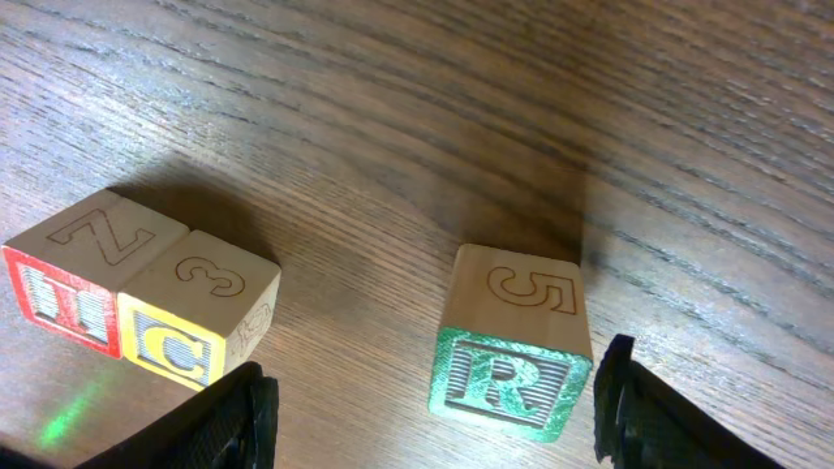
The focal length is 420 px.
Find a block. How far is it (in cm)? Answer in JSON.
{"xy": [514, 358], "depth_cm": 8.4}
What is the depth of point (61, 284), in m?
0.105
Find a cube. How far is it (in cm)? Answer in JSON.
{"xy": [76, 255], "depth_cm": 10.6}
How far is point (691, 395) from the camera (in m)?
0.117
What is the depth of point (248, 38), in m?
0.091
